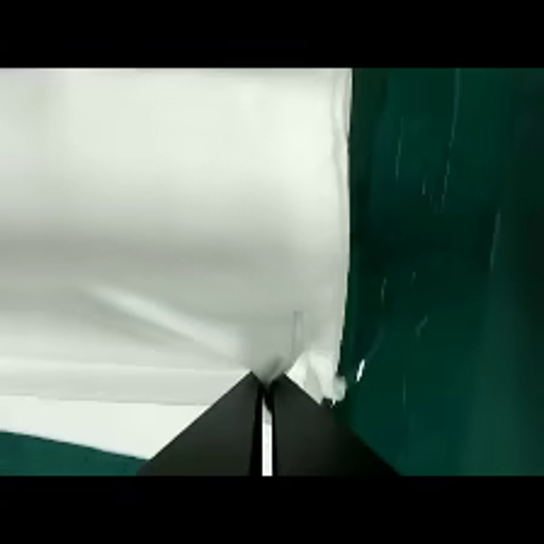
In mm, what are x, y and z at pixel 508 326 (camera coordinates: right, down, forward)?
(108, 10, 222)

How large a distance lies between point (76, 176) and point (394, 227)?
13.1 cm

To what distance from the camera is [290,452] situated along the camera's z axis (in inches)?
4.81

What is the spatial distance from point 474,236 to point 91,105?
158 mm

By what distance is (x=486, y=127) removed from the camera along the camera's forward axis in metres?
0.200

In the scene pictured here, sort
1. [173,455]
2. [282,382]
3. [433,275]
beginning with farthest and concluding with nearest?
[433,275], [282,382], [173,455]

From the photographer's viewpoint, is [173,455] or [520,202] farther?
[520,202]

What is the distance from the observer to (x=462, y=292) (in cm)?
22.1

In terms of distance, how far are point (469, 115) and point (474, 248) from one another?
49mm

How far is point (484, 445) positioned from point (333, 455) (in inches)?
6.29

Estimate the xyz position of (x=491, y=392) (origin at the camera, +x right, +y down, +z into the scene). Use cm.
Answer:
(10.7, 3.8, 23.3)

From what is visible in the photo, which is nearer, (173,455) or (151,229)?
(173,455)

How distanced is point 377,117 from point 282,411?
0.123 m

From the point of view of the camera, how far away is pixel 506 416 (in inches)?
9.25

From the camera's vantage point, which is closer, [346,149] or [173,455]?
[173,455]

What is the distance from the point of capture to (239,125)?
0.212m

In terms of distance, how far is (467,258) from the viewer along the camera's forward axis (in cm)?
21.6

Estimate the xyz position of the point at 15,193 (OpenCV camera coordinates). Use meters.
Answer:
(-0.094, -0.047, 0.239)

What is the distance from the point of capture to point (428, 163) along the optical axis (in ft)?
0.680

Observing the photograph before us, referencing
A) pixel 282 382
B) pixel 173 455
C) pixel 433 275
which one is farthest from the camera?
pixel 433 275

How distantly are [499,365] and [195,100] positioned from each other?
16.1 centimetres

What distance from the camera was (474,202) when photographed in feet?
0.685

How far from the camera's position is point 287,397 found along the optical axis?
145 mm
